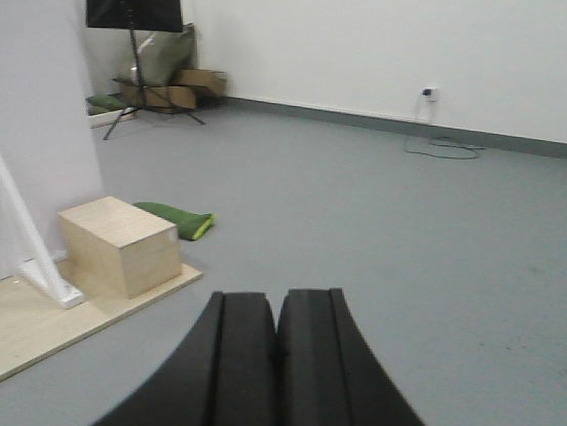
Prompt: Checking: how far is pixel (350,61) from my camera right now? Measure in m.
Response: 3.81

Prompt: Assess if the pale wooden box near (121,246) is at a larger distance from the camera than the white wall near (421,43). Reply YES or NO.
Response: NO

Prompt: What is the distance between the camera and pixel (310,150)? Measure in m.
Response: 3.43

Prompt: depth check: pixel (88,384) beyond pixel (475,184)? Reply YES or NO.
Response: NO

Prompt: Which one is deeper in the image, pixel (559,102) or pixel (114,273)?
Response: pixel (559,102)

